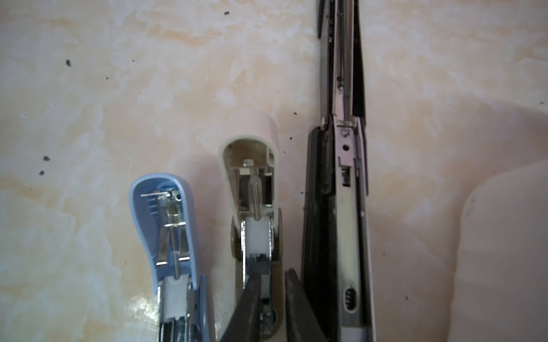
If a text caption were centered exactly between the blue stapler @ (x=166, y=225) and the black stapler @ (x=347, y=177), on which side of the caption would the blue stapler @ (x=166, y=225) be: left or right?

Left

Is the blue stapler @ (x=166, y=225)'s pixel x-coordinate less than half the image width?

Yes

